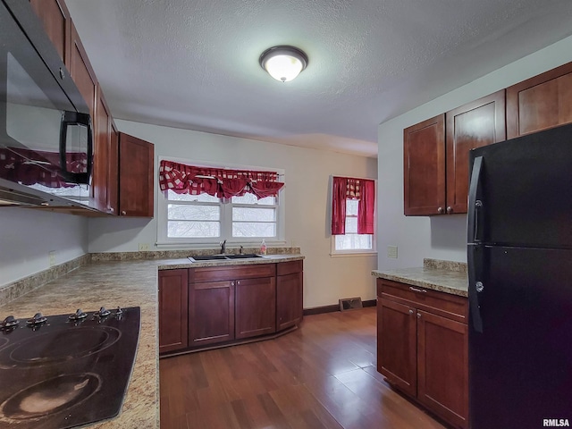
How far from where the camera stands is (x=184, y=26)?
1.69 metres

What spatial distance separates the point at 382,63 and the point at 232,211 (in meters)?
2.50

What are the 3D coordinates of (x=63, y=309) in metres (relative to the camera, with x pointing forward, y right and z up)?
(1.29, -1.01, -0.43)

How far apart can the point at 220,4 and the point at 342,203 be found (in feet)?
10.9

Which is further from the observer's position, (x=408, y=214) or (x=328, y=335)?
(x=328, y=335)

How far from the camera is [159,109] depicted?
2.91 m

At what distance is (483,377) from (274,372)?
161 cm

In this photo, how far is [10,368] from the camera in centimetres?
75

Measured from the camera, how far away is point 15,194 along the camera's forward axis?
75cm

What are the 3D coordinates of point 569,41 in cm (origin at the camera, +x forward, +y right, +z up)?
(178, 178, 109)

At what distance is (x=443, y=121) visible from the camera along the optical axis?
219 cm

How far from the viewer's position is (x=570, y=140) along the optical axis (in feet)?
3.92

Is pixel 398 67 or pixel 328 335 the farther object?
pixel 328 335

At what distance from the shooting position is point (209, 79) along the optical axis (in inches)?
90.0

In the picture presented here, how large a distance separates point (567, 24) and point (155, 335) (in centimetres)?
270

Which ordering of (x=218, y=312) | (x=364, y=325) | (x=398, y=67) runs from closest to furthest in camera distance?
(x=398, y=67)
(x=218, y=312)
(x=364, y=325)

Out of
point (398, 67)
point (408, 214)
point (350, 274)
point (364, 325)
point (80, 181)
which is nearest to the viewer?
point (80, 181)

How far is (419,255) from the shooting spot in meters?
2.80

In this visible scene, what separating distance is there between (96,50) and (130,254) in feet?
6.85

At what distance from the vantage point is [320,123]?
3285 millimetres

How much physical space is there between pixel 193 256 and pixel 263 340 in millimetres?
1284

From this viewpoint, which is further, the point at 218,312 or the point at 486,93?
the point at 218,312

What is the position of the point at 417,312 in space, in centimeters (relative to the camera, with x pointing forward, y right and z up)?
(199, 92, -69)
